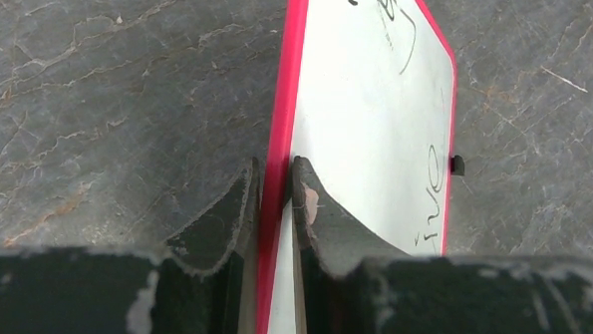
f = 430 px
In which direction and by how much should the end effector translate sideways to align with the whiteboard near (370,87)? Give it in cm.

4.5 centimetres to the right

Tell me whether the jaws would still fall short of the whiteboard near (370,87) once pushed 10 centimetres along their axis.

No

